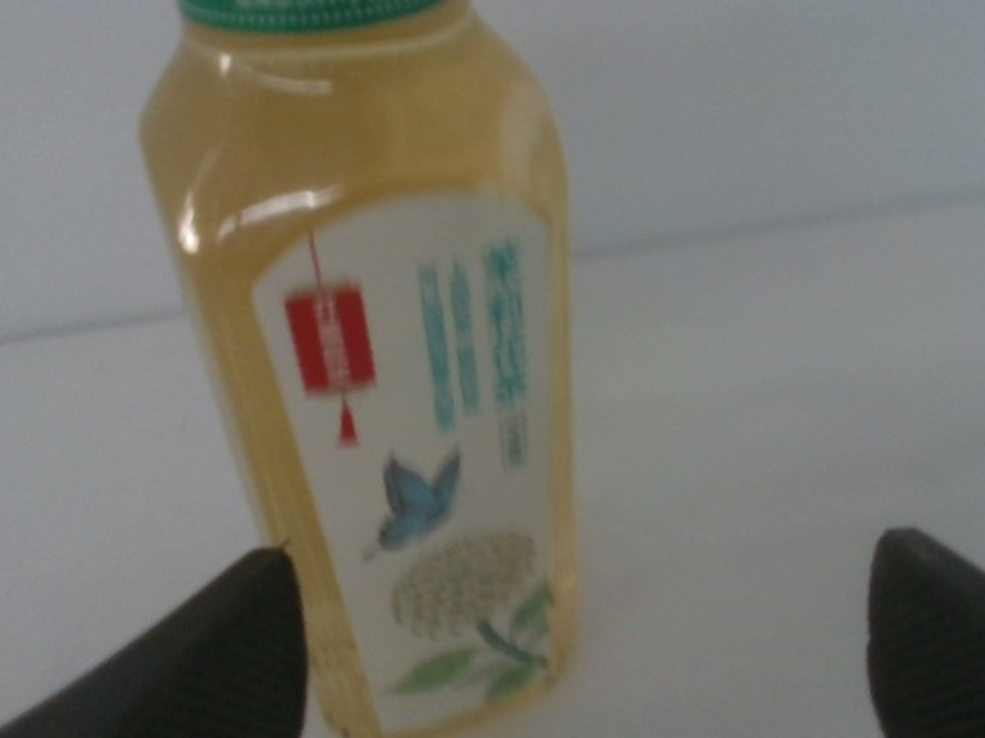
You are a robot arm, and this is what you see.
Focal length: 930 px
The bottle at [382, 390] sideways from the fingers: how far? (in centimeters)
For the bottle at [382, 390]: 3.3 cm to the left.
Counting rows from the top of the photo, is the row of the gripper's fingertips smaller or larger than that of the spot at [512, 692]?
The row number is smaller for the gripper's fingertips.
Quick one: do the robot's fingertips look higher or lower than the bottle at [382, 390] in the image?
The robot's fingertips are lower in the image.
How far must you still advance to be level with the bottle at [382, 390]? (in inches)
It's 1.7 in.
